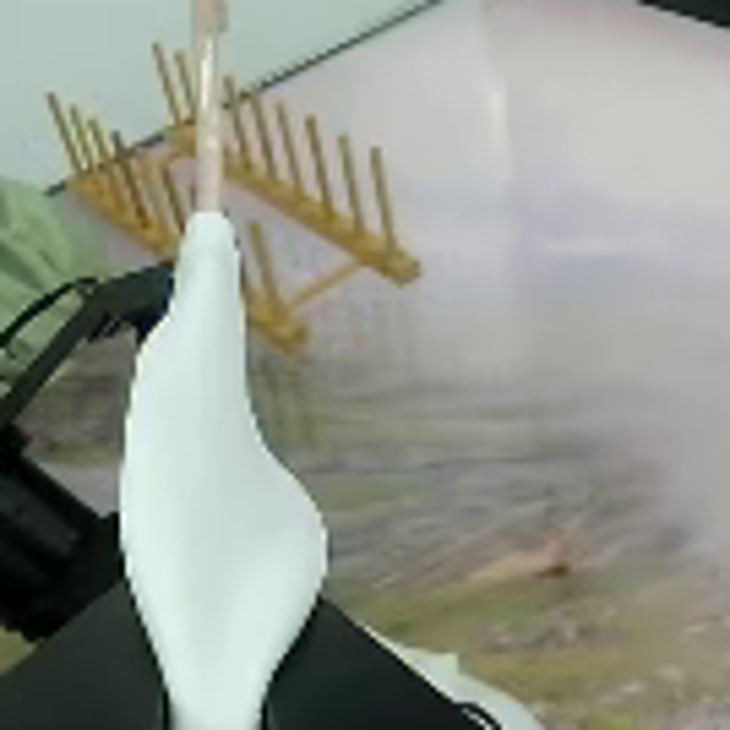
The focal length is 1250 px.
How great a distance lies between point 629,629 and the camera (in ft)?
2.22

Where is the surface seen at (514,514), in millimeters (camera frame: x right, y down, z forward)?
(88, 90, 758)

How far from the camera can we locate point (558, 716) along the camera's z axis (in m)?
0.64

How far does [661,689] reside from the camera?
2.107ft

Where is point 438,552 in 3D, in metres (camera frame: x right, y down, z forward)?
(0.043, 0.111, 0.743)

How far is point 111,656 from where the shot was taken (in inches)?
5.75

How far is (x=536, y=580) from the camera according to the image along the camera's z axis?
71.4cm

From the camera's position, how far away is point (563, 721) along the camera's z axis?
2.083 ft

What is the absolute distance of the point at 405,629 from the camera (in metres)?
0.70

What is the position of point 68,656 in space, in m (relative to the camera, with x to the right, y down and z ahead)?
(-0.036, 0.035, 0.147)

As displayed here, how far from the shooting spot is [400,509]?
777 millimetres

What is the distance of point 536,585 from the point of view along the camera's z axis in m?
0.71
